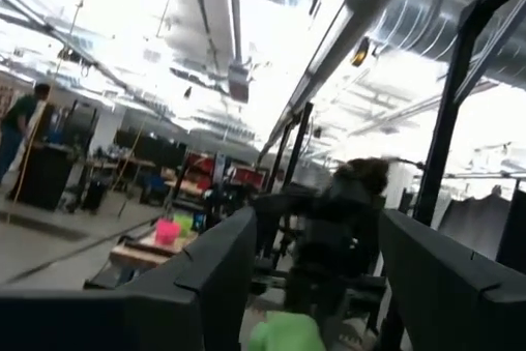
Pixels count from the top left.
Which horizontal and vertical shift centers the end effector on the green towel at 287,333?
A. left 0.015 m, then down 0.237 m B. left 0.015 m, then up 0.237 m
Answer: A
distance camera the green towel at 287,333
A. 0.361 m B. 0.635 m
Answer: A
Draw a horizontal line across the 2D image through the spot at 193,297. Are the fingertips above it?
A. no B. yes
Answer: B
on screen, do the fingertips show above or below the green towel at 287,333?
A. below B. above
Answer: B
